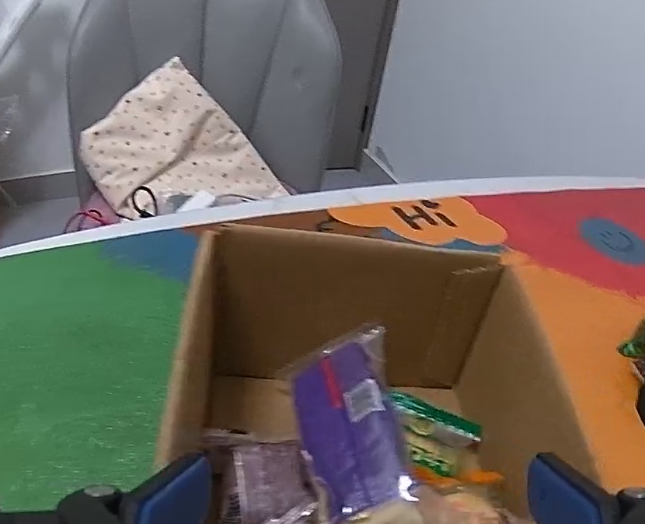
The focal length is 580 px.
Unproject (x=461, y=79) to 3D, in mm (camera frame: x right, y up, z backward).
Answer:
(413, 562, -1668)

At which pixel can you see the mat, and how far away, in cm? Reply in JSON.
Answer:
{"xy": [43, 365], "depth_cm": 32.2}

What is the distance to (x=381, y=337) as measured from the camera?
29.1 centimetres

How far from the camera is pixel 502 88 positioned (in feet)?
4.95

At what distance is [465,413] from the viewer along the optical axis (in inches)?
12.27

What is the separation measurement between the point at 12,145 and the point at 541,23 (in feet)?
5.31

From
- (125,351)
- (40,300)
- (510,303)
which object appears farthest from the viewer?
(40,300)

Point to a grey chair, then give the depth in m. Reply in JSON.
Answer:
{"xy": [207, 61], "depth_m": 0.981}

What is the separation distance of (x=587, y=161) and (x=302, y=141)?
714mm

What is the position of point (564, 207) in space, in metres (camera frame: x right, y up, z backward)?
(0.269, 0.065, -0.609)

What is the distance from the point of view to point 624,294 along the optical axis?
1.564 feet

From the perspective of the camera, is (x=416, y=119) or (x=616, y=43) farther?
(x=416, y=119)

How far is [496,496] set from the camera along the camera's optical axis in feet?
0.80

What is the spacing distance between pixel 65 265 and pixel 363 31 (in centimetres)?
180.9

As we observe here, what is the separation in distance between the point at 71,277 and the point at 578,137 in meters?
1.23

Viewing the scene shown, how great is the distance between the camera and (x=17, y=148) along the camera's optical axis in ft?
5.55

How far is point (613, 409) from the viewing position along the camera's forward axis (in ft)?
1.15

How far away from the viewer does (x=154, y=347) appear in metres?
0.35

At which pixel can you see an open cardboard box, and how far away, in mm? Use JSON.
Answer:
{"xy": [346, 248], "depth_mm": 285}

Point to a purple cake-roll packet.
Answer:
(354, 442)

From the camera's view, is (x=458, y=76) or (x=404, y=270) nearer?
(x=404, y=270)
